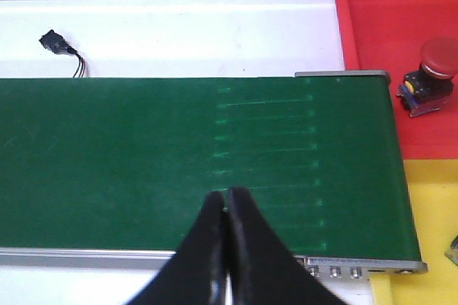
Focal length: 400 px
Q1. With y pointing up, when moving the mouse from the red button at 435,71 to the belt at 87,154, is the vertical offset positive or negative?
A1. negative

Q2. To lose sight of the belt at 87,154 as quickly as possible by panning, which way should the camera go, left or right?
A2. right

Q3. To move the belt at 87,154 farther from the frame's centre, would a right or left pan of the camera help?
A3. right

